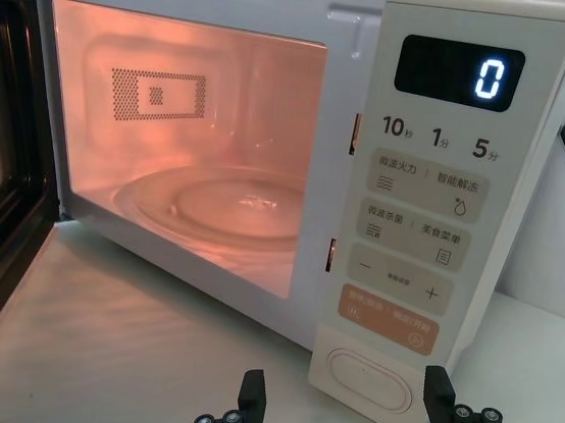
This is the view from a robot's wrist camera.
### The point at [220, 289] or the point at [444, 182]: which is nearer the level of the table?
the point at [220, 289]

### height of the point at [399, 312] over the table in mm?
approximately 96 millimetres

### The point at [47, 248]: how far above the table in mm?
approximately 0 millimetres

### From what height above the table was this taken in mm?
approximately 207 millimetres

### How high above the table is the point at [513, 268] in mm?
approximately 35 millimetres

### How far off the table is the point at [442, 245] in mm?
approximately 140 millimetres

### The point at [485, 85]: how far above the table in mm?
approximately 215 millimetres

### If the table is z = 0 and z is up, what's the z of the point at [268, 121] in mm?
approximately 127 millimetres

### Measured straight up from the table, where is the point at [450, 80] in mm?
approximately 214 millimetres

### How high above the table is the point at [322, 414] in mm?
approximately 0 millimetres

